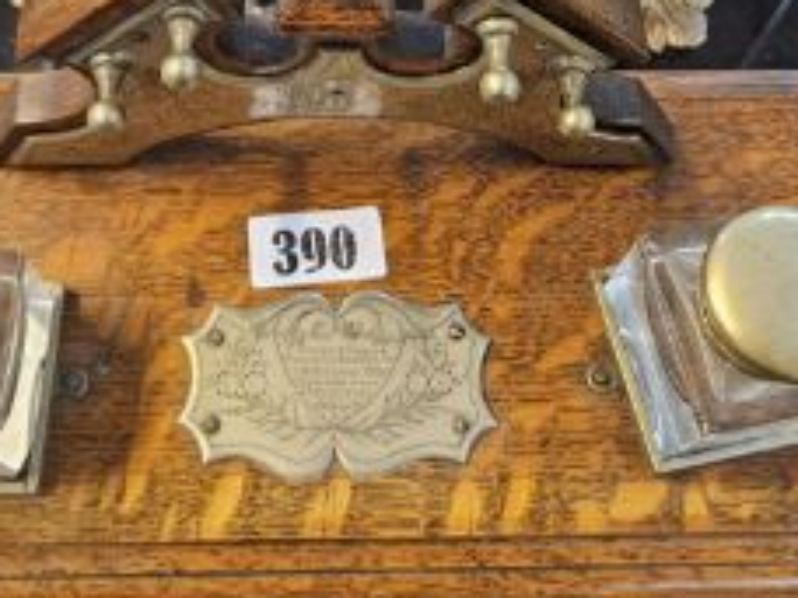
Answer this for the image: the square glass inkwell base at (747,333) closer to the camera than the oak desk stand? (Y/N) Y
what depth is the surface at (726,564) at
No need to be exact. 569 mm
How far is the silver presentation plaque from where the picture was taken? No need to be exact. 585 mm
